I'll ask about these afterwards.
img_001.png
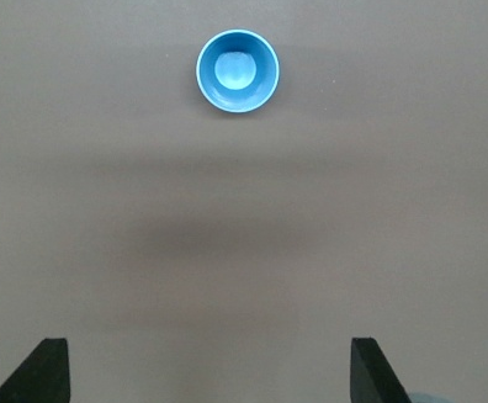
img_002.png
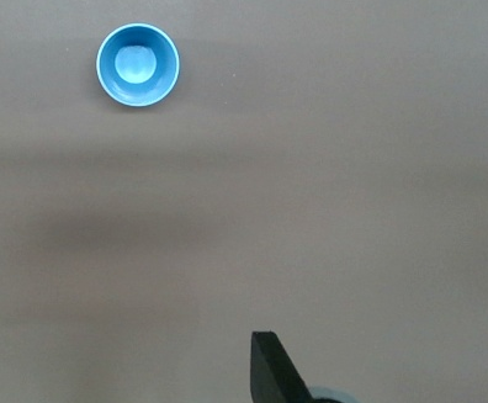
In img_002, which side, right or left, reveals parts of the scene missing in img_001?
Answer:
right
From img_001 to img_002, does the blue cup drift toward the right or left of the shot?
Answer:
left
